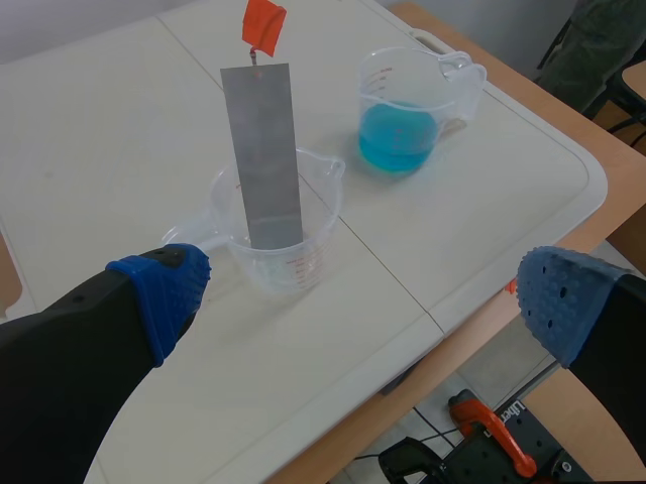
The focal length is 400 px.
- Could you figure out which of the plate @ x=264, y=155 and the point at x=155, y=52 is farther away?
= point at x=155, y=52
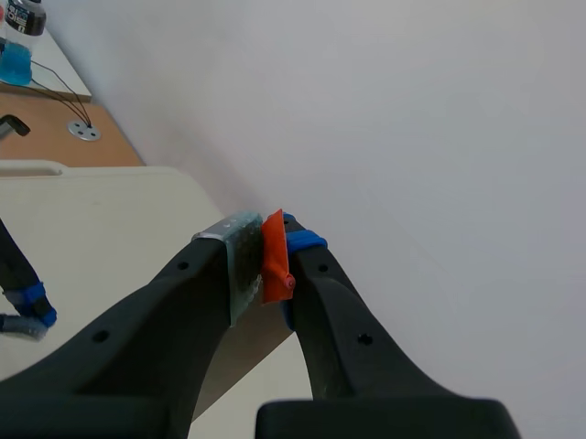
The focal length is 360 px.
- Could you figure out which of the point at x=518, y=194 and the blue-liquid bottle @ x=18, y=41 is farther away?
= blue-liquid bottle @ x=18, y=41
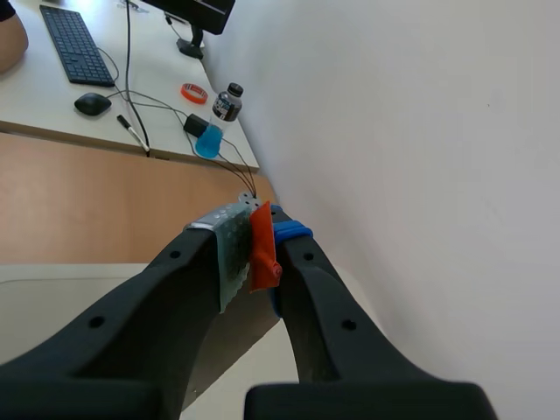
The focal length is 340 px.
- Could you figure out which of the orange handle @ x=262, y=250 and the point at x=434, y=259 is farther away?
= point at x=434, y=259
